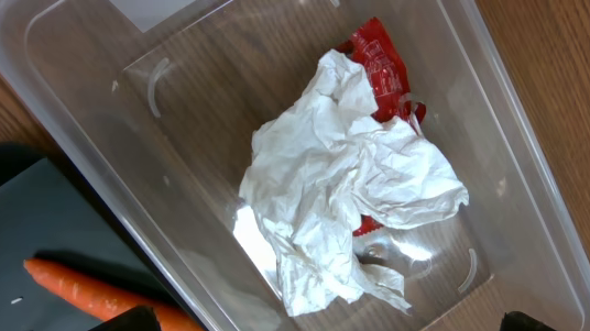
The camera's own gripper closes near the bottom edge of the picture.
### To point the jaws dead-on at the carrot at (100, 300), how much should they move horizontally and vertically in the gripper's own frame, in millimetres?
Left 148 millimetres / down 87 millimetres

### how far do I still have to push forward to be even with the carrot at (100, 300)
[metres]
0.10 metres

